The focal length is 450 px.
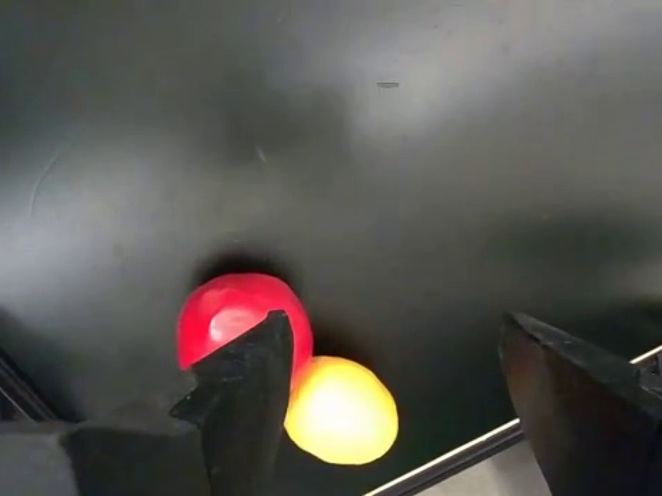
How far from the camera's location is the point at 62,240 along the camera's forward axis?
0.785ft

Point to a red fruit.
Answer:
(242, 320)

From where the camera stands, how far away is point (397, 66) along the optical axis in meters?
0.23

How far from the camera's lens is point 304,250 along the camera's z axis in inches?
10.29

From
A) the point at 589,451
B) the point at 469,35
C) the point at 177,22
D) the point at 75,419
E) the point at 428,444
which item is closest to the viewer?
the point at 589,451

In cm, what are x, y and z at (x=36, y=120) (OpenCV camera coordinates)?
(-13.8, -6.0, 21.7)

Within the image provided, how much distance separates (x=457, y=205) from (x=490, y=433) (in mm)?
192

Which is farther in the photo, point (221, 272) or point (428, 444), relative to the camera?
point (428, 444)

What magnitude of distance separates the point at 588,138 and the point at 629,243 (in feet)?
0.28

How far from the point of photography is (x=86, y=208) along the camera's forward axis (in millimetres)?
235

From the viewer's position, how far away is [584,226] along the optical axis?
0.28 metres

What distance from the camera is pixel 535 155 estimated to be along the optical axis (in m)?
0.26

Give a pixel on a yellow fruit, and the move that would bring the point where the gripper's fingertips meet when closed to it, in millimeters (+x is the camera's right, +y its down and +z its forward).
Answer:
(342,411), offset (-10, 70, 137)

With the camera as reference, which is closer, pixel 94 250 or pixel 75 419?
pixel 94 250

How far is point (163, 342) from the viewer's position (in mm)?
269

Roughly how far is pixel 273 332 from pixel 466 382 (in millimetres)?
263

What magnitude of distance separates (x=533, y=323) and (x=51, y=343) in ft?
0.86

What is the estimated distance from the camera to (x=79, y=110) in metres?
0.22

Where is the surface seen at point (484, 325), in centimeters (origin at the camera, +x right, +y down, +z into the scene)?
(10.6, 5.4, 30.1)
